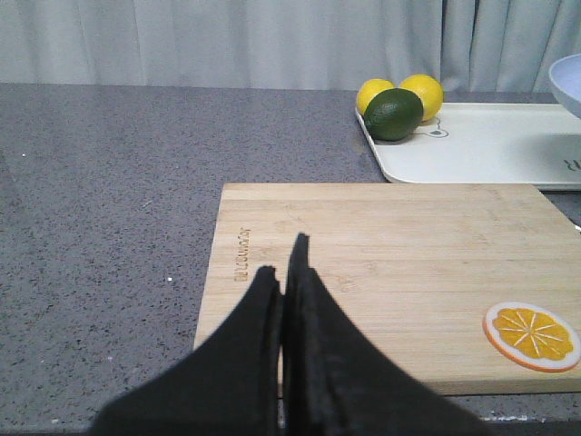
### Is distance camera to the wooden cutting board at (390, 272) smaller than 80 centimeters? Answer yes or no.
Yes

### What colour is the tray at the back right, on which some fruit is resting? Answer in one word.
White

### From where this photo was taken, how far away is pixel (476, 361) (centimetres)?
Approximately 27.6 centimeters

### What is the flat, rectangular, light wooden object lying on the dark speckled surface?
A cutting board

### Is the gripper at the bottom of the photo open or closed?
The gripper looks closed.

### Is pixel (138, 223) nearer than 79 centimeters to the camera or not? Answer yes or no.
Yes

